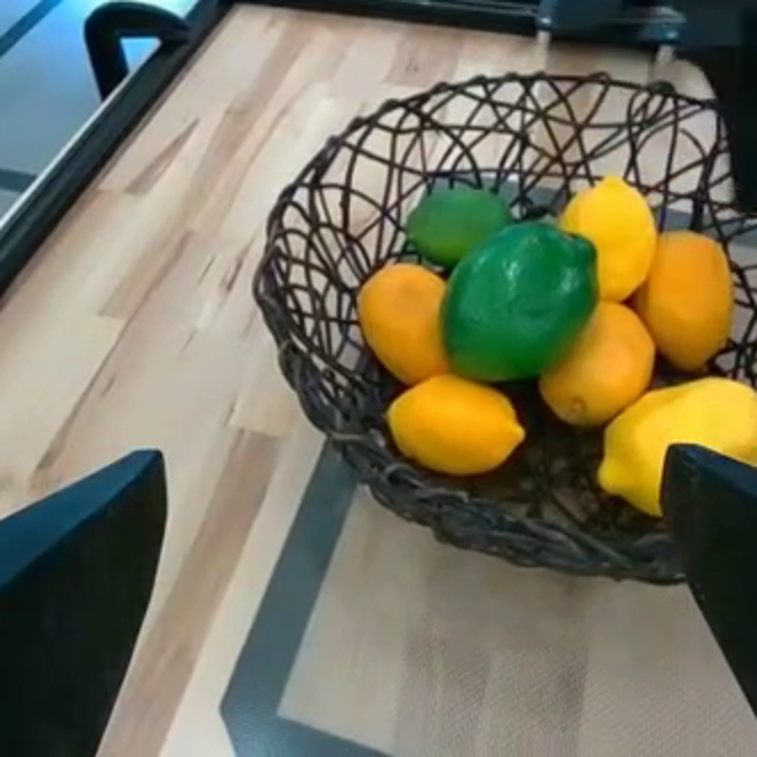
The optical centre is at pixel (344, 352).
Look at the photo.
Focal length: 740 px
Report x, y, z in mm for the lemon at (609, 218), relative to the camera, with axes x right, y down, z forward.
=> (140, -72, 394)
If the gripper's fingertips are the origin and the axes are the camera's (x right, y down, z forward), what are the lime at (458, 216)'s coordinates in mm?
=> (57, -101, 333)
